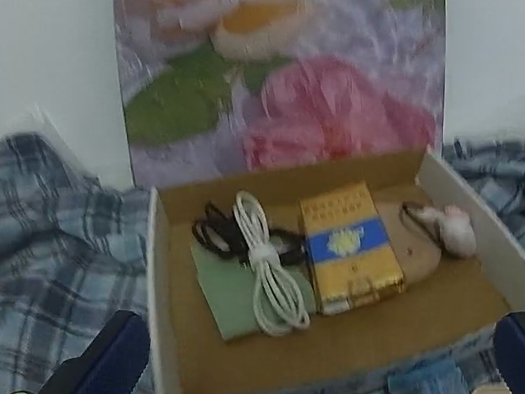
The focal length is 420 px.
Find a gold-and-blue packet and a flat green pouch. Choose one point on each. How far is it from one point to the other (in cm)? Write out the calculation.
Gold-and-blue packet: pixel (350, 255), depth: about 27.2 cm
Flat green pouch: pixel (227, 298), depth: about 26.8 cm
Gap across the image: about 8.7 cm
Depth gap = 27.2 - 26.8 = 0.4 cm
Distance = sqrt(gap across the image^2 + depth gap^2) = sqrt(8.7^2 + 0.4^2) = 8.7 cm
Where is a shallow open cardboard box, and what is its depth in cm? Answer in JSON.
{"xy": [518, 272], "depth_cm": 26.4}
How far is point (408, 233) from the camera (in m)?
0.313
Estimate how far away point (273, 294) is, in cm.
25.5
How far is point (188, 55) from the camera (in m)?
0.336
